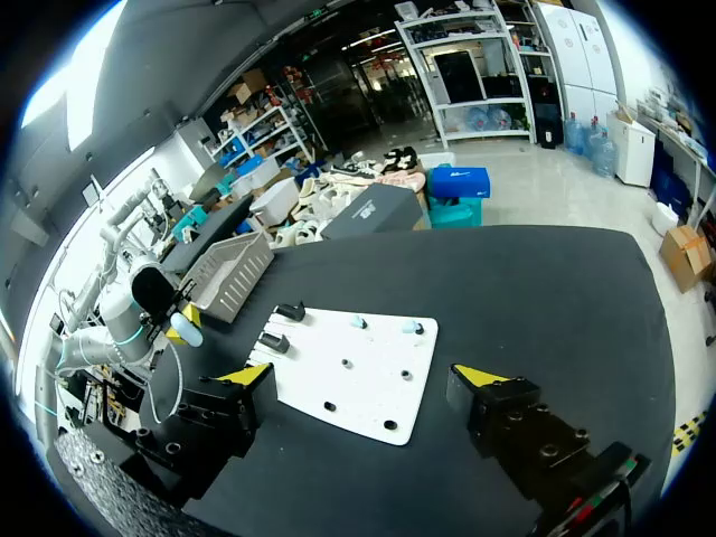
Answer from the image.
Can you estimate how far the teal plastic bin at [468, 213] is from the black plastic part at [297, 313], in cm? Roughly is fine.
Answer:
They're about 105 cm apart.
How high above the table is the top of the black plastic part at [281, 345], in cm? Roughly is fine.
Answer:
It reaches 4 cm.
